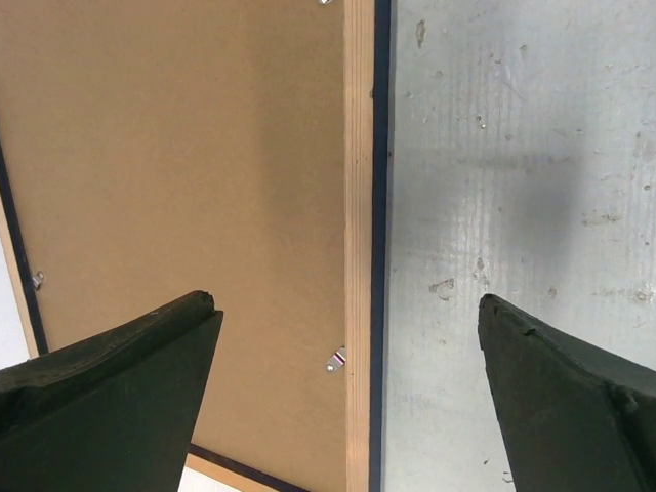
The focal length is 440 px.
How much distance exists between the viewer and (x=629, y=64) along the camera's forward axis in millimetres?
162

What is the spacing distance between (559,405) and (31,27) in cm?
39.4

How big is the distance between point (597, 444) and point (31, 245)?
45.1 cm

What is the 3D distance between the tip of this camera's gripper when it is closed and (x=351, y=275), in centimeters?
9.8

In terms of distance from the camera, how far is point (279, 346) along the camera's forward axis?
11.47 inches

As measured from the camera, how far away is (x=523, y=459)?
10.2 centimetres

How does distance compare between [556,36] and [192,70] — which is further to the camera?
[192,70]

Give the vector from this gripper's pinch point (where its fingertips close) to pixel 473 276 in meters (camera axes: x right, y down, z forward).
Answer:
(0.066, -0.004, 0.065)

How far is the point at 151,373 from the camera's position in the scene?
0.347 feet

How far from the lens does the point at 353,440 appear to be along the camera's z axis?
0.906 feet

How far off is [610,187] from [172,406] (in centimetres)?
18.0

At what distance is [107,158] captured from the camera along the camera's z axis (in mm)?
323

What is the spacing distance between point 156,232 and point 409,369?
19.7 cm

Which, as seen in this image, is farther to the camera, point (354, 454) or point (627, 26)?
point (354, 454)

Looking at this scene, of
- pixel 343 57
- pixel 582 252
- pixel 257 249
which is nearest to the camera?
pixel 582 252

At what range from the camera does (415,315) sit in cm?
23.6

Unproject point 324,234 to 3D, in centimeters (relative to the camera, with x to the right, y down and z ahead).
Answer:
(-0.1, -0.7, 25.0)

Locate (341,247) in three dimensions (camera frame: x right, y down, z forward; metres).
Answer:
(0.008, 0.001, 0.247)

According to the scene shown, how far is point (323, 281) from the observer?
259 millimetres

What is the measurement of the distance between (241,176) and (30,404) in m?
0.210

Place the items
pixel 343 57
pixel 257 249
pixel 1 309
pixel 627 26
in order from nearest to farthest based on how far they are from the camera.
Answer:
pixel 627 26, pixel 343 57, pixel 257 249, pixel 1 309

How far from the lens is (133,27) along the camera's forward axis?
0.279m

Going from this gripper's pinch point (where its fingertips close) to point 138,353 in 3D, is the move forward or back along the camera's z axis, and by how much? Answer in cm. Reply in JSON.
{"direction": "back", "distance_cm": 4.9}

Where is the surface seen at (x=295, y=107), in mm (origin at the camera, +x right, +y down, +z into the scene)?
(-17, -74, 238)

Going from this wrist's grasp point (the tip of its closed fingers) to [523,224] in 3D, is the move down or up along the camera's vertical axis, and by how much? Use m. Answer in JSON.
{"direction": "up", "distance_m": 0.028}

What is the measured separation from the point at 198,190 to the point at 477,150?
17.5 centimetres
